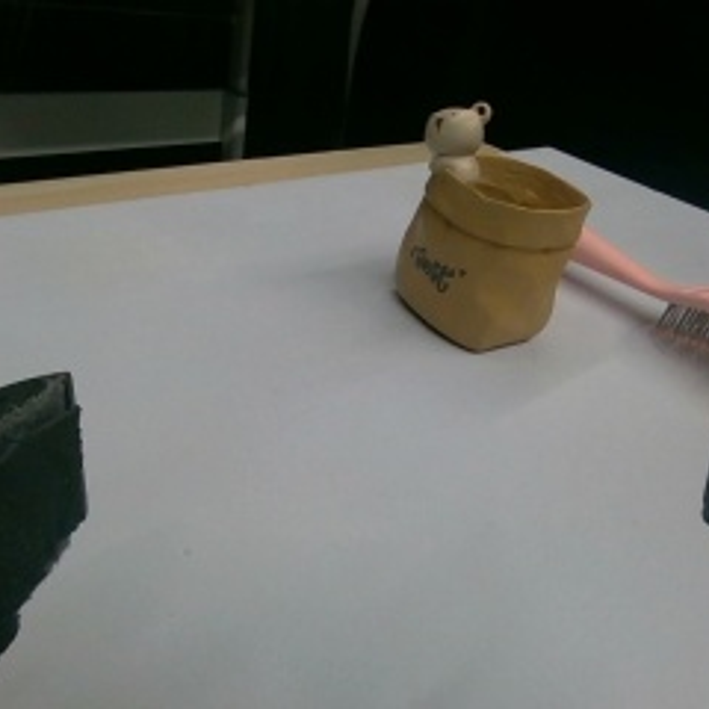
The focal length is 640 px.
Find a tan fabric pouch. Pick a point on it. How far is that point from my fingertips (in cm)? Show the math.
Where the fingertips would meet: at (391, 397), depth: about 11.4 cm
Tan fabric pouch: at (491, 237), depth: about 28.7 cm
Ahead = object depth - fingertip depth = 28.7 - 11.4 = 17.3 cm
Right of the fingertips: about 6.0 cm
Down from the fingertips: about -6.0 cm
Straight-line distance = sqrt(ahead^2 + right^2 + down^2) = sqrt(17.3^2 + 6.0^2 + (-6.0)^2) = 19.3 cm
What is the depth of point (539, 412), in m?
0.29
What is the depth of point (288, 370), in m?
0.28
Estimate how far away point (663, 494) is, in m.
0.26
